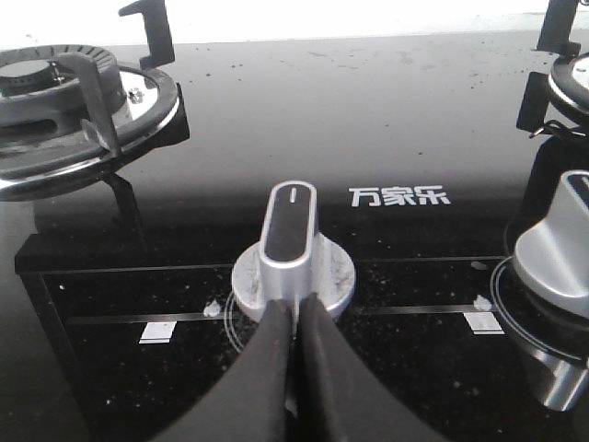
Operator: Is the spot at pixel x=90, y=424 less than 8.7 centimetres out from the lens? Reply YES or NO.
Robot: NO
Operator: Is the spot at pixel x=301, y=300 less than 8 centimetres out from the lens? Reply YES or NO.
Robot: NO
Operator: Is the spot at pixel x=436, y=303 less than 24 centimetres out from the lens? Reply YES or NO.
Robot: YES
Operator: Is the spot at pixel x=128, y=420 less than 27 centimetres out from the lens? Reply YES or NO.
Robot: YES
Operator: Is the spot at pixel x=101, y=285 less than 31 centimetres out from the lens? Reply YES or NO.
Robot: YES
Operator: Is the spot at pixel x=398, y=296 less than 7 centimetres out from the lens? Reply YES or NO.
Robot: NO
